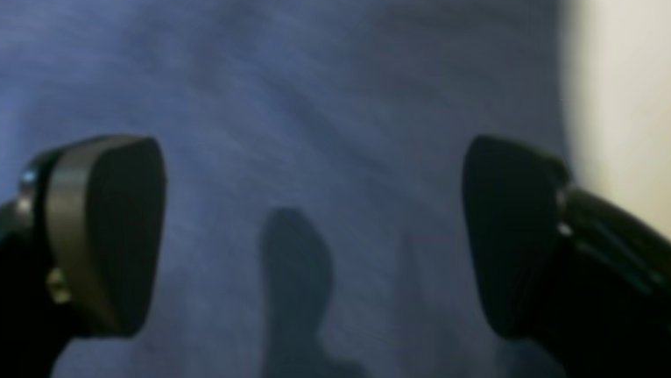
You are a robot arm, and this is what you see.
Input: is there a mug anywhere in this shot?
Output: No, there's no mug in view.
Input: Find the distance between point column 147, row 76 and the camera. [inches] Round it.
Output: 9
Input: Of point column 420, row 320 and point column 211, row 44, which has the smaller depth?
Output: point column 420, row 320
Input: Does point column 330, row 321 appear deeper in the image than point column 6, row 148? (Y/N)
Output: N
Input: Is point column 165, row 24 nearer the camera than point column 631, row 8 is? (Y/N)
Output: N
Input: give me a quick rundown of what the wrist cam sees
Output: The view is blurry and mostly filled by a dark blue, fabric-like surface with some soft folds or shadows. A black gripper finger sits at each side, and a pale cream area runs down the right edge.
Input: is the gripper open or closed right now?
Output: The gripper is open, with a wide gap between its two dark fingers.
